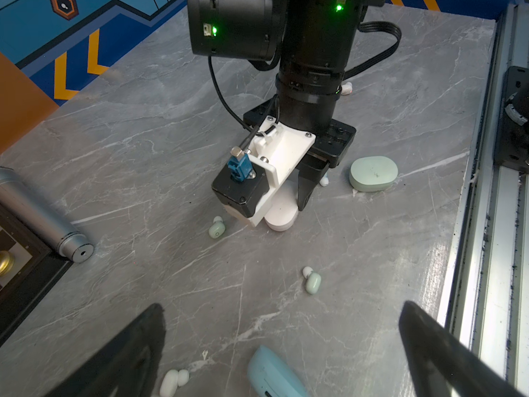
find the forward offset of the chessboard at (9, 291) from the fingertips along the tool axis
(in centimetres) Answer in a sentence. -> Depth-wise, along the approach, the chessboard at (9, 291) lies in front of the fingers by 12.8cm.
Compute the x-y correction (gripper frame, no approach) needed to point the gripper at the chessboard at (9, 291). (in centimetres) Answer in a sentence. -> The alignment correction needed for the chessboard at (9, 291) in the gripper's frame is 29.8cm to the left and 13.6cm down.
